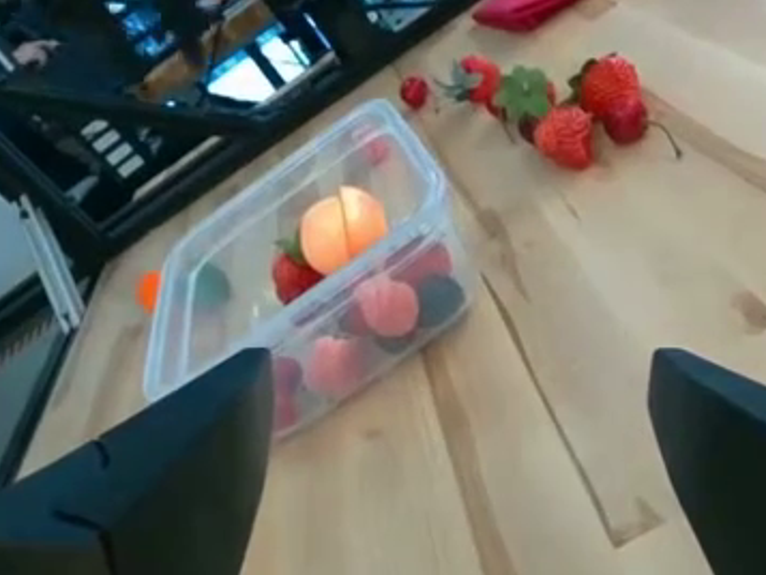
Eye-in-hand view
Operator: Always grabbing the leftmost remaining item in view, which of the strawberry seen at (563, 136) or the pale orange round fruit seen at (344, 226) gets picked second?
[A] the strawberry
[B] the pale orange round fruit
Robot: [A]
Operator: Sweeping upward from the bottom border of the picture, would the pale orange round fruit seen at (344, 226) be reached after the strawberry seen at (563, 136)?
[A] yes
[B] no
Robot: [B]
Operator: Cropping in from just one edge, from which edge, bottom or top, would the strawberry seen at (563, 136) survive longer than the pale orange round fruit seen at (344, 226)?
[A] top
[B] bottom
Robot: [B]
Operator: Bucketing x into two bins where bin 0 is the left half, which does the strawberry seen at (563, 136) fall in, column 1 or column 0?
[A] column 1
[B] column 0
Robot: [A]
